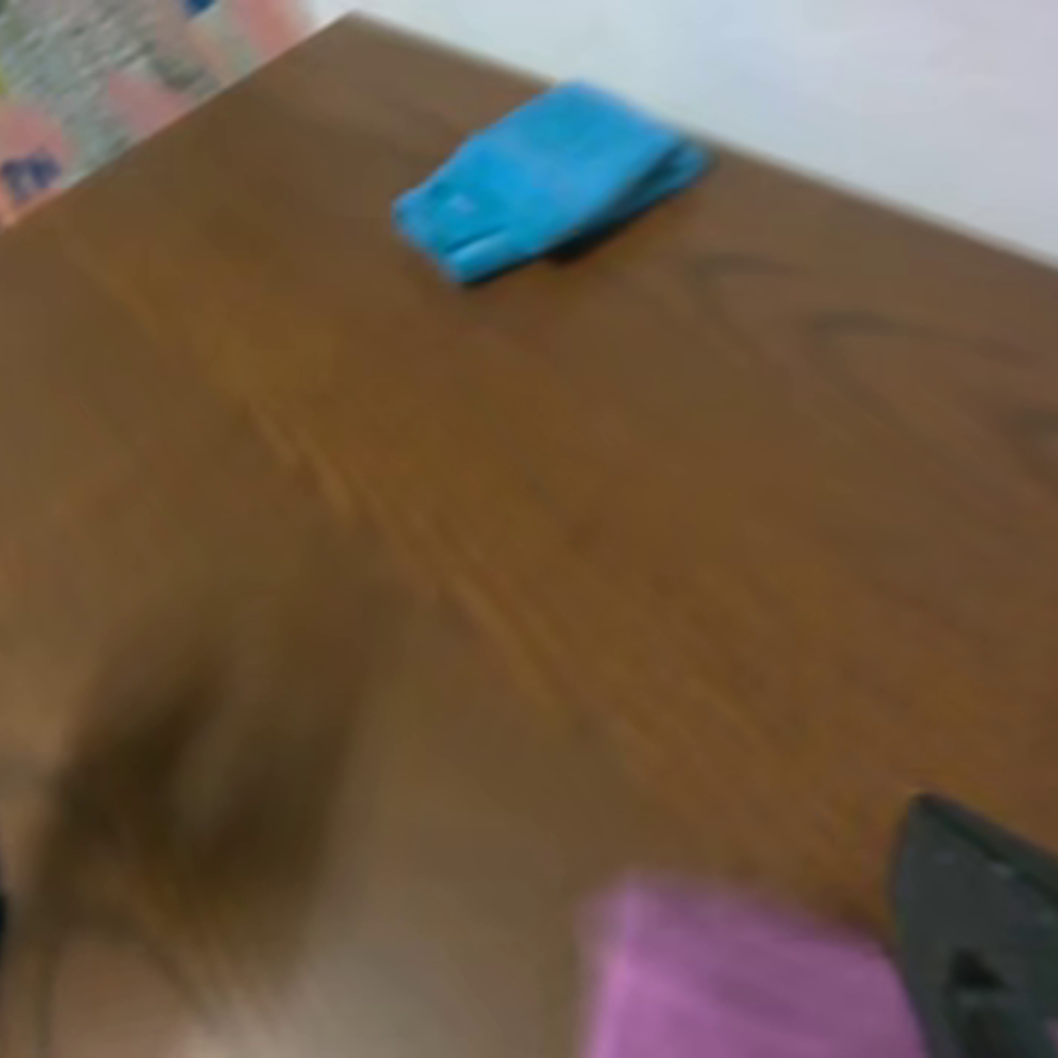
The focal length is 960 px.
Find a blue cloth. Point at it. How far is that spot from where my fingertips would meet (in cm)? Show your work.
Where the fingertips would meet: at (427, 875), depth: about 9.5 cm
Blue cloth: at (577, 160), depth: about 58.1 cm
Forward = object depth - fingertip depth = 58.1 - 9.5 = 48.6 cm
Right of the fingertips: about 9.1 cm
Down from the fingertips: about -25.7 cm
Distance = sqrt(forward^2 + right^2 + down^2) = sqrt(48.6^2 + 9.1^2 + (-25.7)^2) = 55.7 cm
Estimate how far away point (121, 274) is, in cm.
72.2
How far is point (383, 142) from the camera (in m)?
0.74
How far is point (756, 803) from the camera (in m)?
0.36
